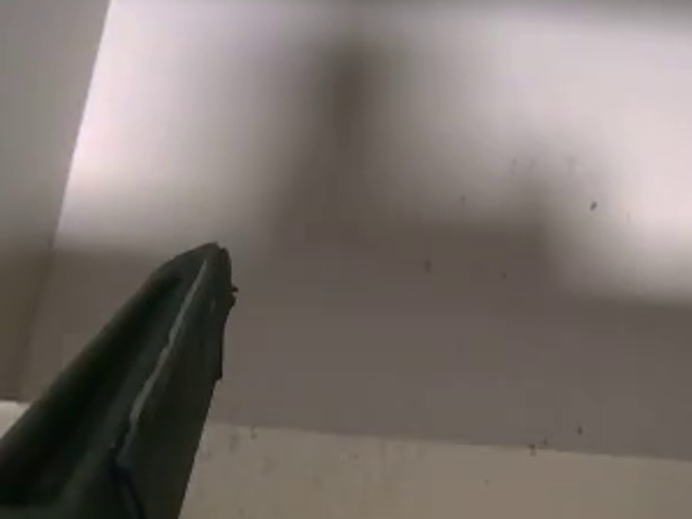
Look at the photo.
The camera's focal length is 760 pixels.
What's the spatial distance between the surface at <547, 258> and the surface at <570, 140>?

0.049 m

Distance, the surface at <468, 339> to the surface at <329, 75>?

0.118 m

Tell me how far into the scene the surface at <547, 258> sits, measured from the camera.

0.280 m

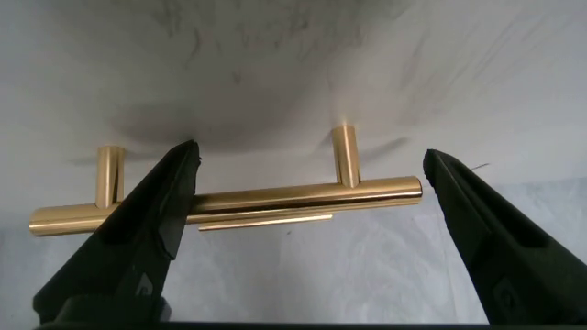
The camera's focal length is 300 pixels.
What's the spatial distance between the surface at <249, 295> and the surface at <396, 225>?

0.266 m

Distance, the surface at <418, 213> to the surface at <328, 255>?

0.172 m

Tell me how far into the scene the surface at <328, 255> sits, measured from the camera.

0.494 m

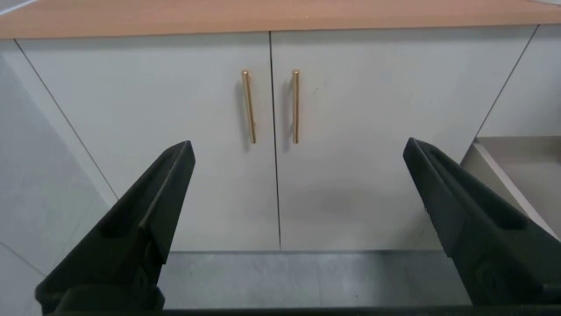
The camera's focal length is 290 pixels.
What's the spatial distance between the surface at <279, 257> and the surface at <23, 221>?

0.672 m

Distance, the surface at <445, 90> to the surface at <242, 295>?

0.756 m

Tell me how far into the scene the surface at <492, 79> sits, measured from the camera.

0.483 m

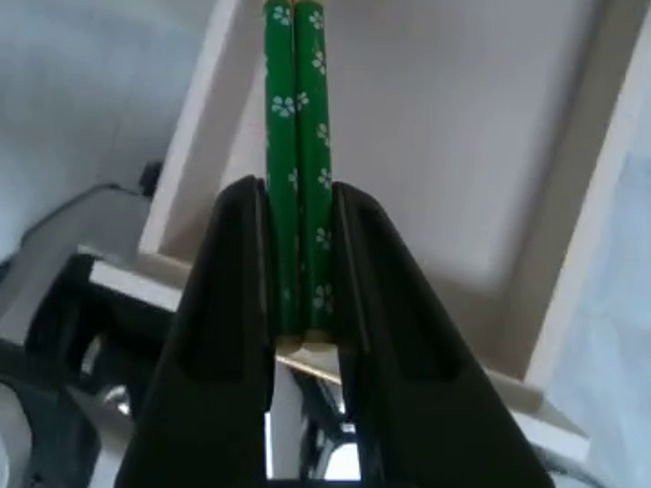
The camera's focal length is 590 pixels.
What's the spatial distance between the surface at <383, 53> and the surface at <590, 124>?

0.210 m

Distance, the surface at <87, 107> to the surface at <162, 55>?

0.164 m

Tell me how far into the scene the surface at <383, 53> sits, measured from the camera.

0.626 m

